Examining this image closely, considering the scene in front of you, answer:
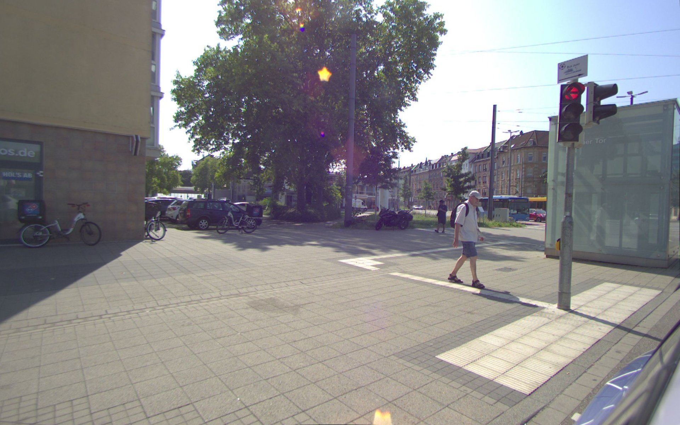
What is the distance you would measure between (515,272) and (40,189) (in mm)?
12673

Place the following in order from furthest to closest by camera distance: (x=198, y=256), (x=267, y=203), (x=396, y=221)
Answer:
(x=267, y=203) > (x=396, y=221) > (x=198, y=256)

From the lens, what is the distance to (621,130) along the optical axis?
9564mm

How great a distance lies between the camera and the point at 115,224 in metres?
11.1

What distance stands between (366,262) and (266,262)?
2.46m

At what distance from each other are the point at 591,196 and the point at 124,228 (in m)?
14.2

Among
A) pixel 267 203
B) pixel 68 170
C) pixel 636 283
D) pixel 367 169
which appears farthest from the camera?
pixel 267 203

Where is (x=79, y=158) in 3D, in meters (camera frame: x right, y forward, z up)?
(-7.59, 10.41, 1.41)

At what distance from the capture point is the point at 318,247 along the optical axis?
11033mm

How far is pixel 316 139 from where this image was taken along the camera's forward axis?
21859 millimetres

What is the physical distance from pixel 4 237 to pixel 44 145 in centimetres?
258

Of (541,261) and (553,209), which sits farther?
(553,209)

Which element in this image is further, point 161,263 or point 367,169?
point 367,169

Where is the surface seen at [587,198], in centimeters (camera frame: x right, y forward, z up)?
(727, 1015, 28)

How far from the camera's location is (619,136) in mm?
9598

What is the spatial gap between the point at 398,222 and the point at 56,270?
47.6 ft

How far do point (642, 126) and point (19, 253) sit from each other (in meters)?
16.0

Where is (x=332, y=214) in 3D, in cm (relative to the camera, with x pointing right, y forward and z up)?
(-27, 3221, -49)

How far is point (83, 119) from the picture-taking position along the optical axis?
10.4 meters

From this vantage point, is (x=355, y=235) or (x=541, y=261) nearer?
(x=541, y=261)

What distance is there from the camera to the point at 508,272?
8011 millimetres

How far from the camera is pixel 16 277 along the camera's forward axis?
250 inches

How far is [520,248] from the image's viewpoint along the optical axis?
12.9m
